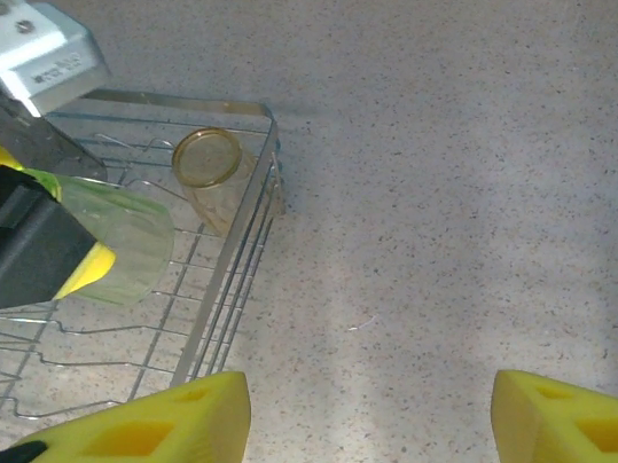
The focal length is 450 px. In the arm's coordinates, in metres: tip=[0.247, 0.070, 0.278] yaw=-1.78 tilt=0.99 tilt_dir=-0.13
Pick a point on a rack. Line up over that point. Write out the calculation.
Rack: at (71, 356)
Spot straight below the gripper: (412, 458)
Offset right in the image ≈ -0.299 m
Offset up in the image ≈ 0.082 m
Image right, in the arm's axes = (cos(yaw), sin(yaw)) = (cos(-1.78), sin(-1.78)) = (-0.208, -0.978)
Image up, in the arm's axes = (-sin(yaw), cos(yaw)) = (0.978, -0.208)
Move = offset right × image right + offset up × image up = -0.299 × (-0.208, -0.978) + 0.082 × (0.978, -0.208) = (0.142, 0.275) m
Goal = tip + move = (0.247, 0.070) + (0.142, 0.275) = (0.389, 0.345) m
Length of the move = √(0.142² + 0.275²) = 0.309 m
Lined up to begin with (within 0.02 m)? 0.309 ≥ 0.02, so no
